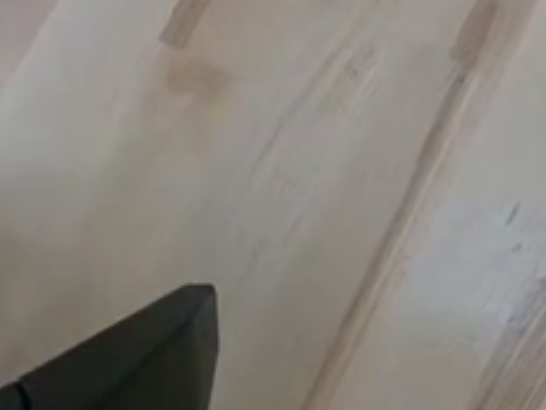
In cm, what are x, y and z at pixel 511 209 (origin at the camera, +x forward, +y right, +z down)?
(29.9, 9.5, 0.2)

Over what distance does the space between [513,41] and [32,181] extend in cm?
20.1

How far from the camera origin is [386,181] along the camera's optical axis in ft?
1.001

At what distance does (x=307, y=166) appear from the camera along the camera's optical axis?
0.309 metres

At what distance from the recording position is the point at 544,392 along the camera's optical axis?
289mm

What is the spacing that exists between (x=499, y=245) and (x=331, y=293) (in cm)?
6.8

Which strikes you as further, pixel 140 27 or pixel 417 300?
pixel 140 27

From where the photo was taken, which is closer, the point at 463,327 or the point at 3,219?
the point at 463,327

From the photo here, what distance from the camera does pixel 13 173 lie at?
0.320m

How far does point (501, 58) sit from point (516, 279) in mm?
89

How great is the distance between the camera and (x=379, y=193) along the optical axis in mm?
305

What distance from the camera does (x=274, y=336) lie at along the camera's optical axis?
30.2 centimetres

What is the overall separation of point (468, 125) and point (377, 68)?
0.143 feet

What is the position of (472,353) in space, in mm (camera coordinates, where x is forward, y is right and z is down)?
(293, 77, 57)

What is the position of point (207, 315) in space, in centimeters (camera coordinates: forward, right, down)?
(10.7, -0.8, 1.5)

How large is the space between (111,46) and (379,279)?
0.143m

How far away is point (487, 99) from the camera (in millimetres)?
305

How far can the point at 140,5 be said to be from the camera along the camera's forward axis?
1.063 ft

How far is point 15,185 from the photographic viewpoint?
1.048 feet

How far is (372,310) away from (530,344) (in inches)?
2.46
